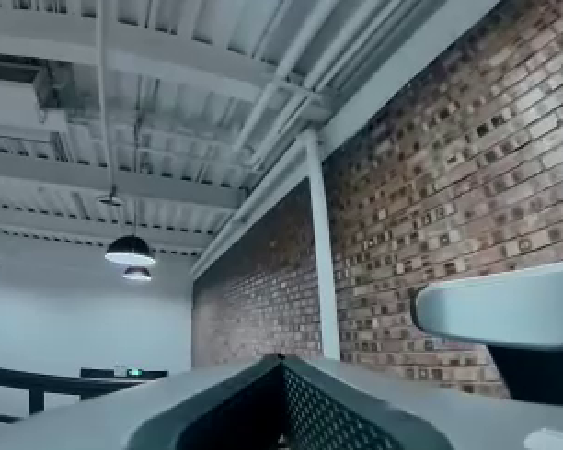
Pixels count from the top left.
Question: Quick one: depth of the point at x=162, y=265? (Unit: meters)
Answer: 6.201 meters.

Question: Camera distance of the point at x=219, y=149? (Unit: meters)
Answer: 2.774 meters.

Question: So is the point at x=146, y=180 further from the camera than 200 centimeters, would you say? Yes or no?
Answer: Yes.

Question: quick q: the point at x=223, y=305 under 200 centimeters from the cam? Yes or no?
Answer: No.

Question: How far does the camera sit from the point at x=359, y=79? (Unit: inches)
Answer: 76.2 inches.

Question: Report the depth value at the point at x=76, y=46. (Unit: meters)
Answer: 1.210 meters.

